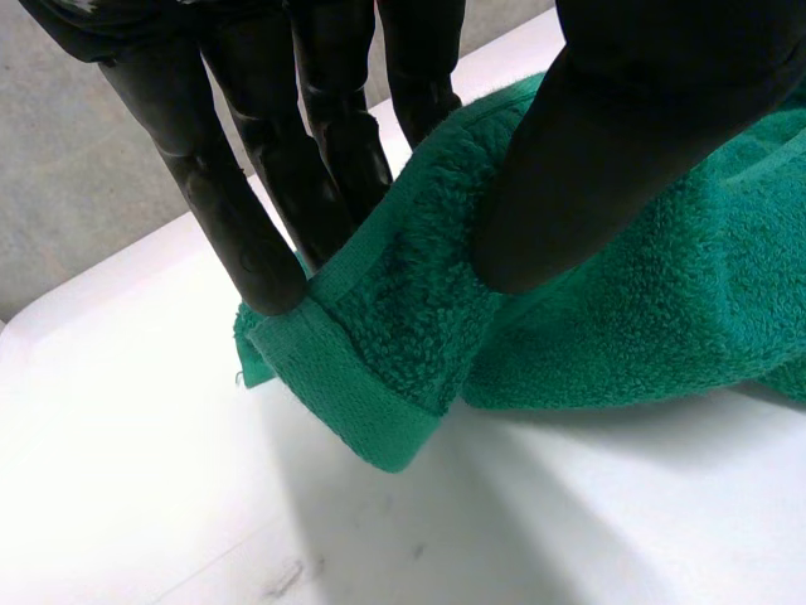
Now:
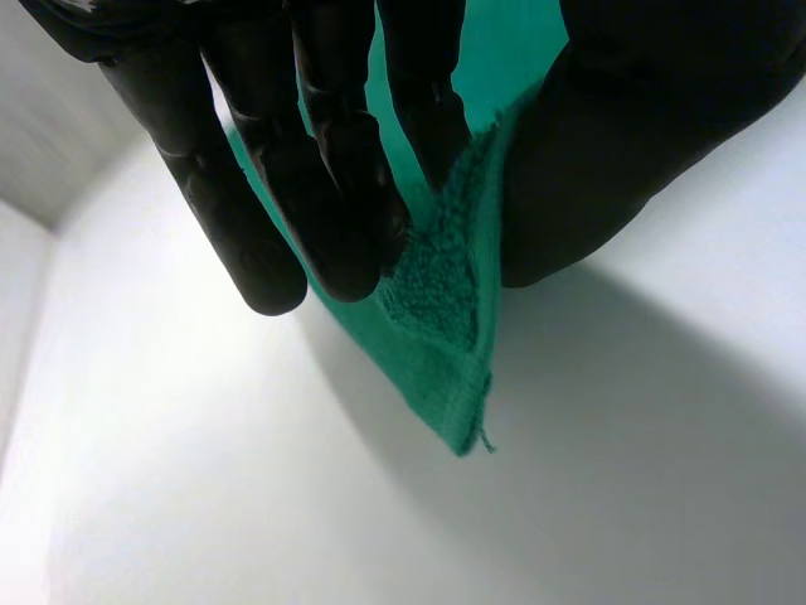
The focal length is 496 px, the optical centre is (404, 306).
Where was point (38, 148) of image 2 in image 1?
[13, 237]
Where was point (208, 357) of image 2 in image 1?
[120, 540]
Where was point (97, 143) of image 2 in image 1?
[74, 241]
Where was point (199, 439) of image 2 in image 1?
out of view
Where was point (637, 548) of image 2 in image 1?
out of view
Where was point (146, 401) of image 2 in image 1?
[40, 576]
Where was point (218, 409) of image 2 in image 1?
out of view
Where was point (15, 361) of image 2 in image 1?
out of view
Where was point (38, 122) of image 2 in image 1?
[20, 215]
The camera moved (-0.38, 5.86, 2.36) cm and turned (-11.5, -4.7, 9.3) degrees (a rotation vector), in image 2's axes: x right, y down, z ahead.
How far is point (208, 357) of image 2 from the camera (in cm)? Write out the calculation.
In image 1: (120, 540)
Lens distortion: small
Without the rotation = (120, 540) rotated by (11.5, 4.7, -9.3) degrees = (219, 455)
Parallax in y = 455 - 357 = 98 px
Pixels from centre = 455 - 306 = 149 px
Depth = (focal length * move down - pixels from centre * move ahead) / parallax = (496 * 5.86 - 149 * 2.36) / 98 = (2906.56 - 351.64) / 98 = 2554.92 / 98 = 26.1 cm
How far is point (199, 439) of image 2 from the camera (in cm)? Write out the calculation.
In image 1: out of view, so can't triangulate
Depth by eye: about 22.8 cm
